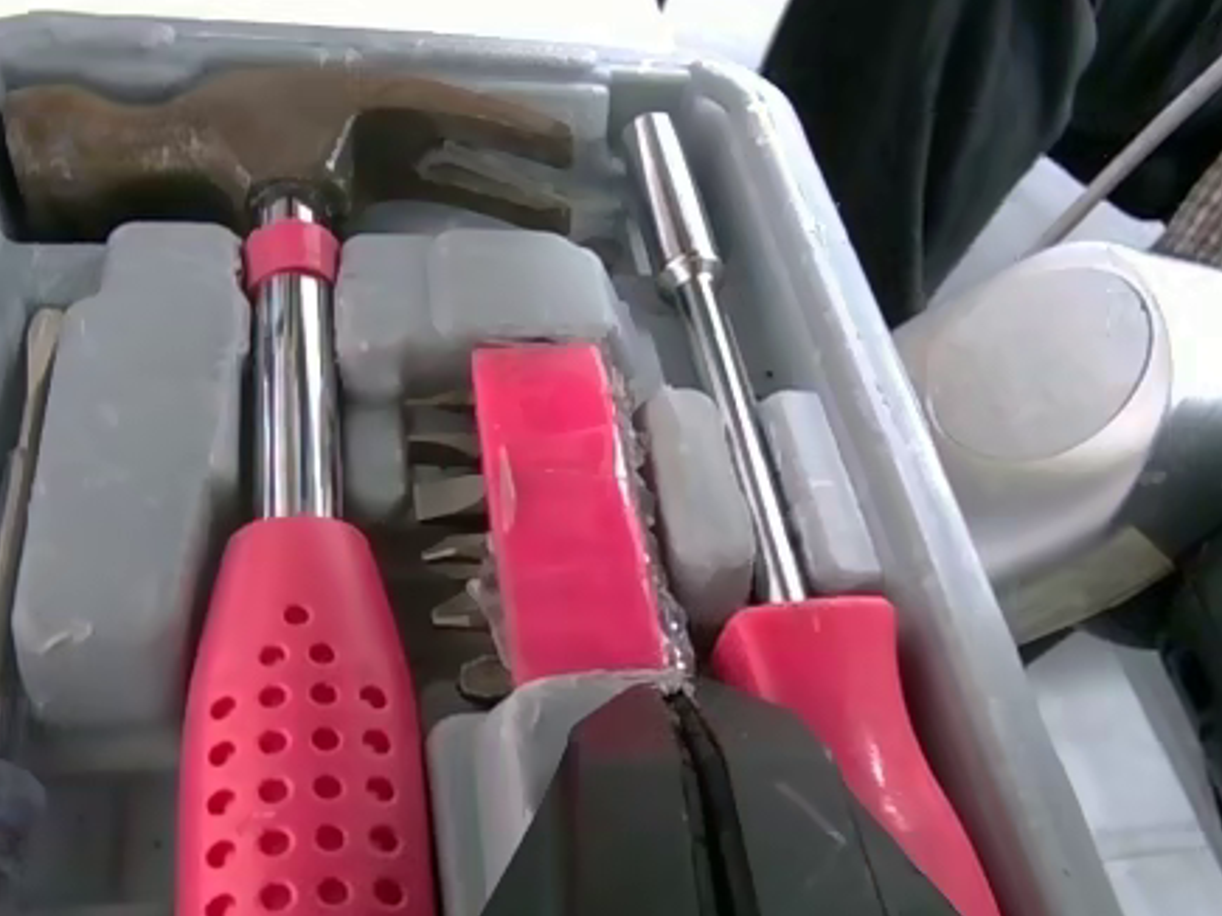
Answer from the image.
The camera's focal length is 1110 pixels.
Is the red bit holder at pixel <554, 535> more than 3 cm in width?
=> no
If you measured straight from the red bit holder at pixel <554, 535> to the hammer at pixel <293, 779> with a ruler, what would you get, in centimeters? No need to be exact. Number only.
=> 4
